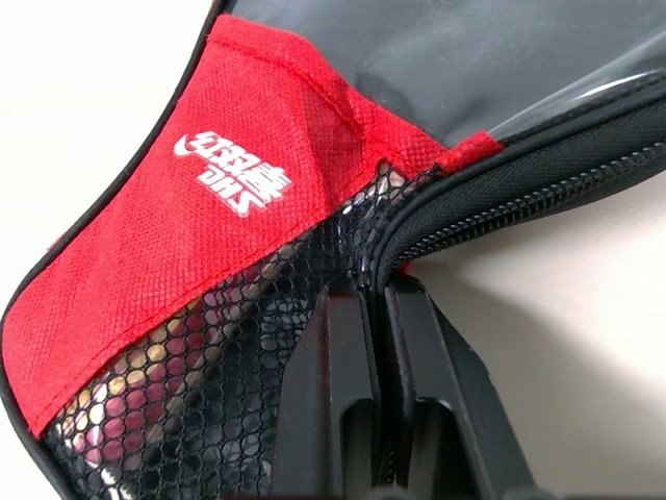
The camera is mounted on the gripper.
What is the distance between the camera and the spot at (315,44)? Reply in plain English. The distance between the camera and the spot at (315,44) comes out to 119 millimetres.
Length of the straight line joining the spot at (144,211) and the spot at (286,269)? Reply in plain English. The actual distance between the spot at (144,211) and the spot at (286,269) is close to 45 millimetres.
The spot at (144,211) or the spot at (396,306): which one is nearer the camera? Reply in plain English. Of the spot at (144,211) and the spot at (396,306), the lower depth value goes to the spot at (396,306).
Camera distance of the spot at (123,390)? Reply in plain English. The distance from the camera to the spot at (123,390) is 91 millimetres.
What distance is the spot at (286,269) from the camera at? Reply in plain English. The camera depth at the spot at (286,269) is 95 millimetres.
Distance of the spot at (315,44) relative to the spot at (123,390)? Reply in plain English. The distance separating the spot at (123,390) and the spot at (315,44) is roughly 104 millimetres.
